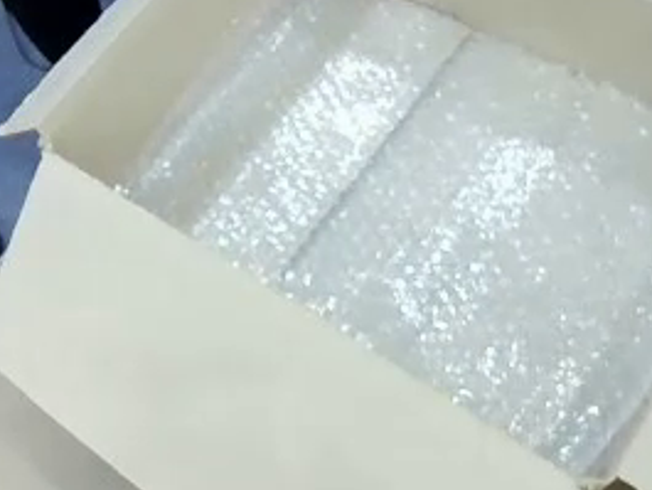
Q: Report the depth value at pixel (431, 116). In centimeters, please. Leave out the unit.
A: 56.7
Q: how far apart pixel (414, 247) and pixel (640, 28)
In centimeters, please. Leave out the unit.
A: 18.9
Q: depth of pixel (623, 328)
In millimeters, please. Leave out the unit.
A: 479
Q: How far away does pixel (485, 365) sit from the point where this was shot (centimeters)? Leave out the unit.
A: 48.3
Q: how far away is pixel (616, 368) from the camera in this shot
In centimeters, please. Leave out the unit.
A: 47.0
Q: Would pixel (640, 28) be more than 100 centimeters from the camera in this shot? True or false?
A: False.
